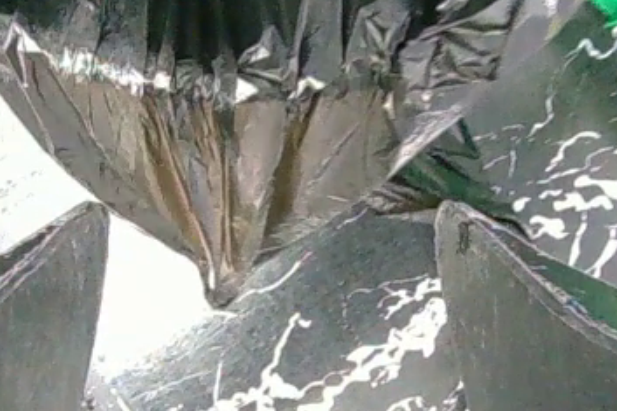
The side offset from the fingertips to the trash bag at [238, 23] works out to 0.3 inches left.
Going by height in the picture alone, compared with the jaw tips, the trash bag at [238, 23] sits higher.
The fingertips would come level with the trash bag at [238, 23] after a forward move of 1.7 inches.
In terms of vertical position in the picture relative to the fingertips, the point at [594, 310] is further down.
